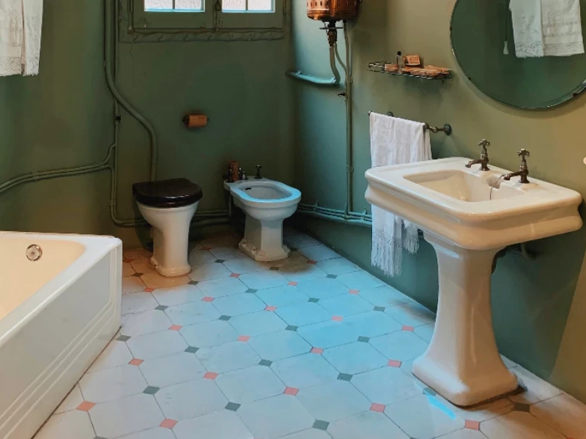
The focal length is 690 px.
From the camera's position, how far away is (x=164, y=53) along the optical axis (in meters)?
4.18

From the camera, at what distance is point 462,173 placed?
9.53 feet

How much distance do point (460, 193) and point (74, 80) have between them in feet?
7.32

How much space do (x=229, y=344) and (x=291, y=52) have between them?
2123 millimetres

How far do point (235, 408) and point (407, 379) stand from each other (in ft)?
2.40

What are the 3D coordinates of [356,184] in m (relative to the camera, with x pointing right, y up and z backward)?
(0.36, 0.20, -3.92)

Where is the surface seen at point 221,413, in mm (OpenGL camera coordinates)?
(-271, -735, -2629)

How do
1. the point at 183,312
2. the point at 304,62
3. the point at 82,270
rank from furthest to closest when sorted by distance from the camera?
1. the point at 304,62
2. the point at 183,312
3. the point at 82,270

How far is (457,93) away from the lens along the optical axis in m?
3.07

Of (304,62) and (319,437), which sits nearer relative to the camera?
(319,437)

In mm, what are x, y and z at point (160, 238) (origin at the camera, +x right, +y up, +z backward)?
(-759, -111, -3963)

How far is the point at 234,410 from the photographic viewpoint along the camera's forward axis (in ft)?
8.68

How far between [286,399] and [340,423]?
26 centimetres

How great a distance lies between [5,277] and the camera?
10.2ft

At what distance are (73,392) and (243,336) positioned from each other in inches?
32.0

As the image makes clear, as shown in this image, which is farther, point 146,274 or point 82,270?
point 146,274

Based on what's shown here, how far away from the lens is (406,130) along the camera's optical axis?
3.26 m

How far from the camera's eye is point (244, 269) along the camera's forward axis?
4.04 m

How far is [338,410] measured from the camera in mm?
2648

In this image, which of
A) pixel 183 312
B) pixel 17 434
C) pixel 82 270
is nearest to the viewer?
pixel 17 434

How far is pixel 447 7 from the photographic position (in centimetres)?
306

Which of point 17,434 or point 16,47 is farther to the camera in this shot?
point 16,47

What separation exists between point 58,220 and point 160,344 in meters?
1.21
